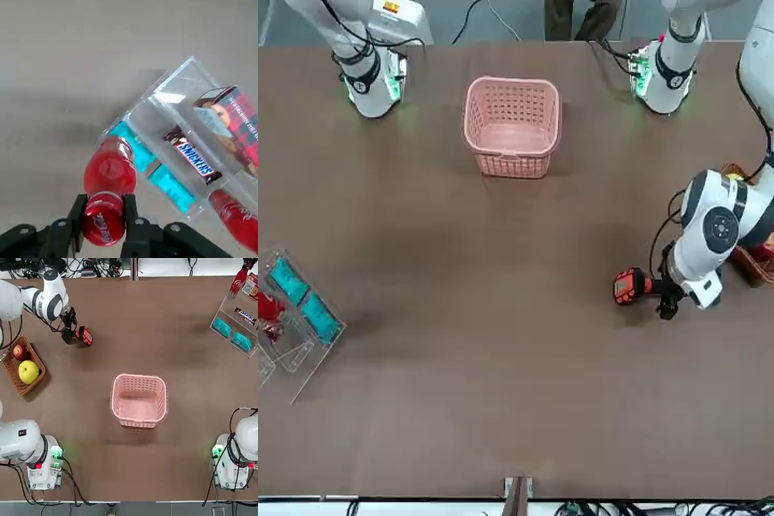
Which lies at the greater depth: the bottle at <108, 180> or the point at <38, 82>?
The point at <38, 82> is the farther one.

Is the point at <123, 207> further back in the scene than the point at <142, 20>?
no

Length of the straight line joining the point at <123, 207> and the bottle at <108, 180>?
Around 3.3 cm, point to point.

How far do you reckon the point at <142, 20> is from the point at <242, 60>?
They're about 24.4 cm apart.

